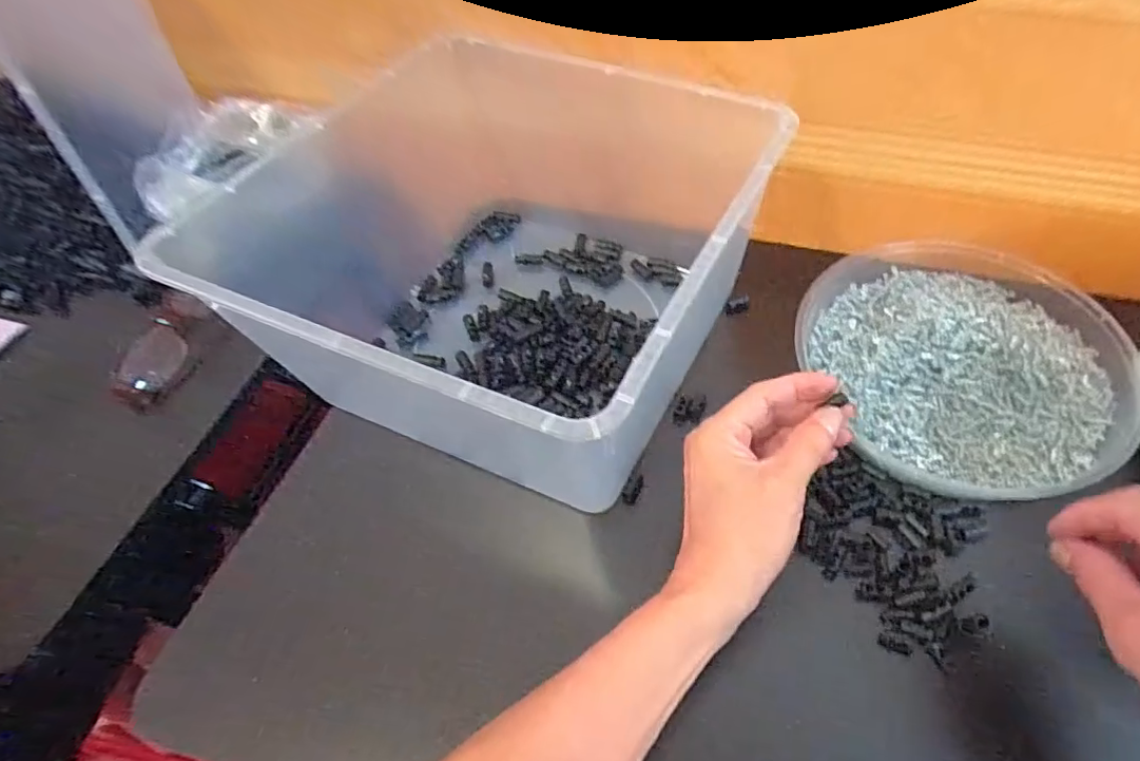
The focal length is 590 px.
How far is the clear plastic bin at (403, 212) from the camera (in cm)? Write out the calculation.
Opposite edges: (149, 231), (648, 440)
Physical span ≈ 38.7 cm
Span in the image = √((648 - 149)² + (440 - 231)²) = 541 px
Depth = focal length × physical span / span in the image = 590 × 38.7 / 541 = 42.2 cm
